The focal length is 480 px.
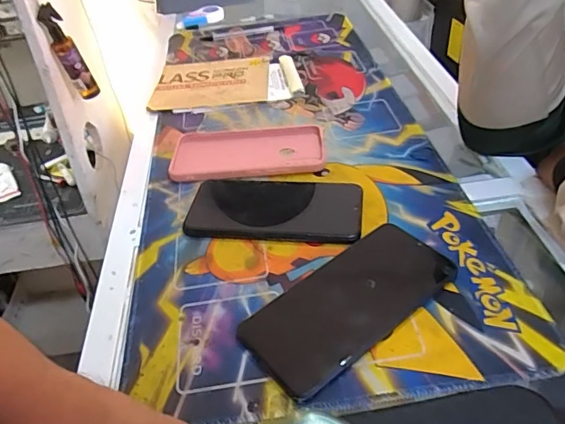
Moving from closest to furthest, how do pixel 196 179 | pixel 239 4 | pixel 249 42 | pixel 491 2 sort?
pixel 491 2 → pixel 196 179 → pixel 249 42 → pixel 239 4

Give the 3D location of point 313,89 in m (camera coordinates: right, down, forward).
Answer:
(0.039, -0.157, 0.616)

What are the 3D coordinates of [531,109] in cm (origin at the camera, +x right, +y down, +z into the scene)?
(21.4, -8.8, 41.5)

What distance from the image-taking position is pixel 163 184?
491 millimetres

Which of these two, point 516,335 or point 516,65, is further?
point 516,65

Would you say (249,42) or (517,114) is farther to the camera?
(249,42)

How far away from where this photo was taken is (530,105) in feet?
1.35

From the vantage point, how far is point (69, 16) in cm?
93.8

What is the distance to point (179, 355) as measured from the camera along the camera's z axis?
33.8 centimetres

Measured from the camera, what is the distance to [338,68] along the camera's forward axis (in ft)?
2.19

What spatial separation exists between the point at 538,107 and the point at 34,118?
1.15m

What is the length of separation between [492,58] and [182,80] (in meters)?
0.42

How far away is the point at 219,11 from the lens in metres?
0.84

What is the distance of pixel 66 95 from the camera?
0.84 metres

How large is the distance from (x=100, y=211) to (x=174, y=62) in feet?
1.21

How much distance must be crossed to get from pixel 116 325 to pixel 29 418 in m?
0.12

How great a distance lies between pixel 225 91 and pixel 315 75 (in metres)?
0.12

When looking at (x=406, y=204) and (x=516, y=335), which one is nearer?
(x=516, y=335)

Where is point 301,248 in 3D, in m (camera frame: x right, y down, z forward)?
(0.016, 0.031, 0.406)

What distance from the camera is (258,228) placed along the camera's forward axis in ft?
1.39

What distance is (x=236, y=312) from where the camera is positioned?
1.190 feet

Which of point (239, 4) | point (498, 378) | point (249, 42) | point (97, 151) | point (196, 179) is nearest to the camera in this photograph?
point (498, 378)

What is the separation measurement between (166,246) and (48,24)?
55.8 centimetres
